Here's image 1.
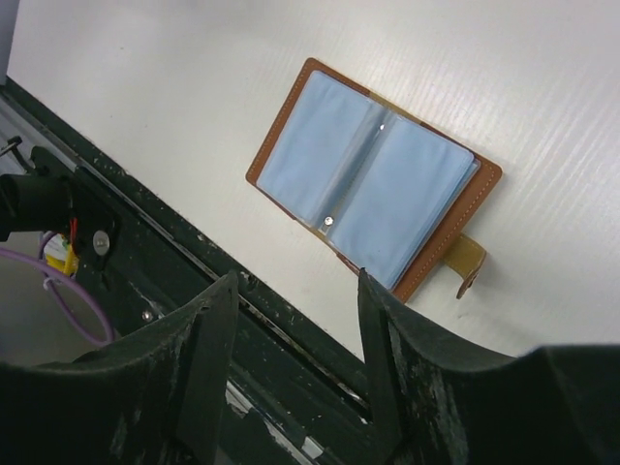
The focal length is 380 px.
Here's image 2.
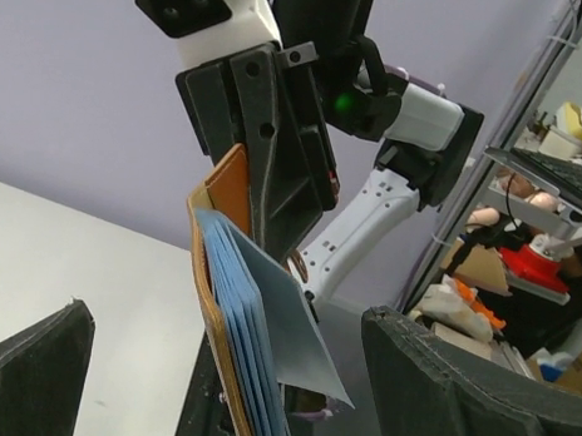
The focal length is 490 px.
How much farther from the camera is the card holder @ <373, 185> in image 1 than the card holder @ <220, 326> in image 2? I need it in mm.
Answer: 92 millimeters.
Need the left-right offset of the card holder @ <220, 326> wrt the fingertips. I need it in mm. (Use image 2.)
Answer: Left: 2 millimeters.
